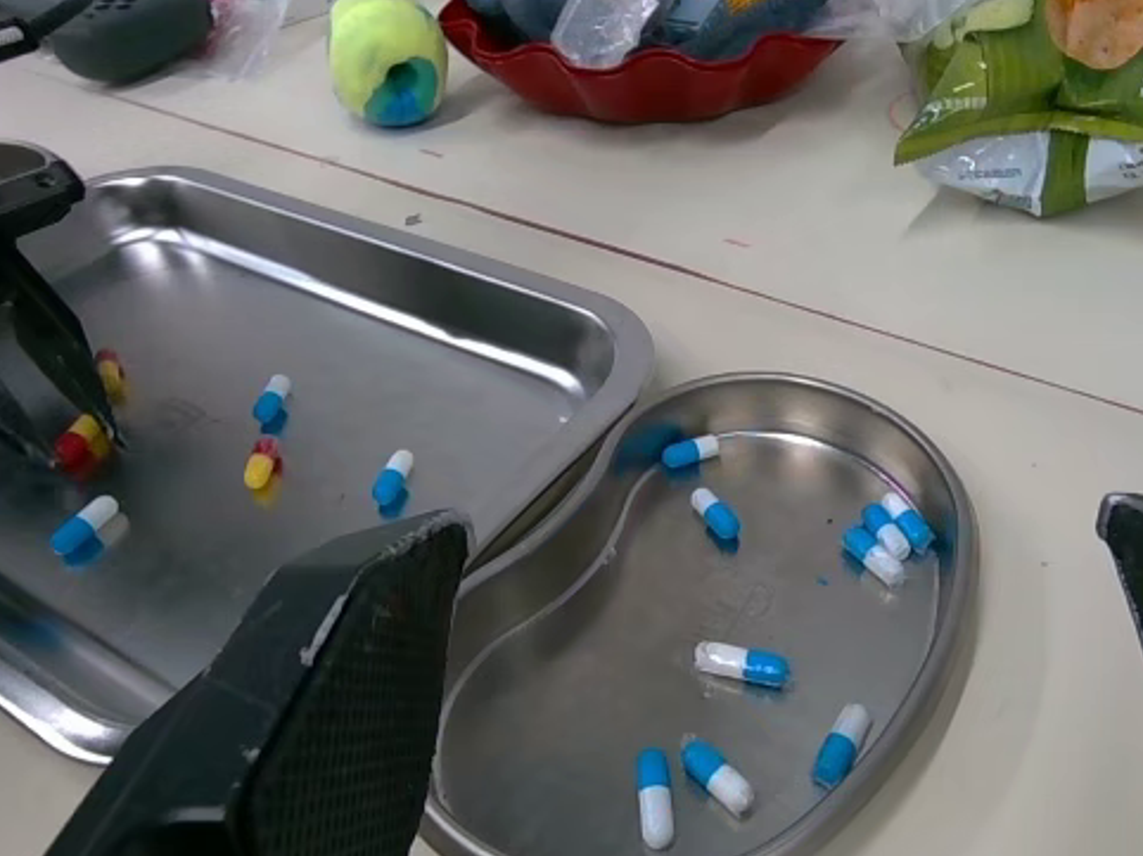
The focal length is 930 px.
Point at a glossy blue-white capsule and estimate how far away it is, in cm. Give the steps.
Position in the image: (655, 790)
Edge pixels: (651, 748), (658, 849)
Span in the image = sqrt((658 - 651)^2 + (849 - 748)^2) = 101 px
Actual span ≈ 2.4 cm
Distance from the camera = focal length * actual span / span in the image = 930 * 2.4 / 101 = 22.1 cm
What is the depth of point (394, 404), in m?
0.33
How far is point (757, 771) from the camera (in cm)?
21.5
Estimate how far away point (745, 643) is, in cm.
24.6
